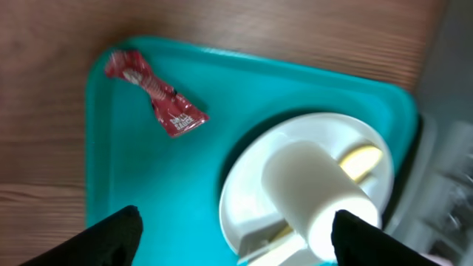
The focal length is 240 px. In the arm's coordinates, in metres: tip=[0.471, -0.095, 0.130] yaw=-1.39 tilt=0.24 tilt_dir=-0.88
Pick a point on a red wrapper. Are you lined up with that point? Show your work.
Red wrapper: at (179, 117)
Where the gripper would land: (206, 124)
Error right in the picture ≈ -0.023 m
Error up in the picture ≈ 0.010 m
Picture right, in the arm's axes = (cos(yaw), sin(yaw)) = (cos(-1.39), sin(-1.39)) = (0.180, -0.984)
Picture up, in the arm's axes = (-sin(yaw), cos(yaw)) = (0.984, 0.180)
Move = error right * picture right + error up * picture up = -0.023 * (0.180, -0.984) + 0.010 * (0.984, 0.180) = (0.006, 0.024) m
New position = tip + move = (0.471, -0.095) + (0.006, 0.024) = (0.477, -0.071) m
Distance to move = sqrt(0.006^2 + 0.024^2) = 0.025 m
Lined up (within 0.02 m)? 0.025 >= 0.02, so no
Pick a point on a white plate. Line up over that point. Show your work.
White plate: at (335, 130)
Where the gripper would land: (206, 124)
Error right in the picture ≈ 0.125 m
Error up in the picture ≈ -0.011 m
Picture right, in the arm's axes = (cos(yaw), sin(yaw)) = (cos(-1.39), sin(-1.39)) = (0.180, -0.984)
Picture up, in the arm's axes = (-sin(yaw), cos(yaw)) = (0.984, 0.180)
Move = error right * picture right + error up * picture up = 0.125 * (0.180, -0.984) + (-0.011) * (0.984, 0.180) = (0.012, -0.125) m
New position = tip + move = (0.471, -0.095) + (0.012, -0.125) = (0.483, -0.220) m
Distance to move = sqrt(0.012^2 + (-0.125)^2) = 0.126 m
Lined up to begin with (within 0.02 m)? 0.126 >= 0.02, so no
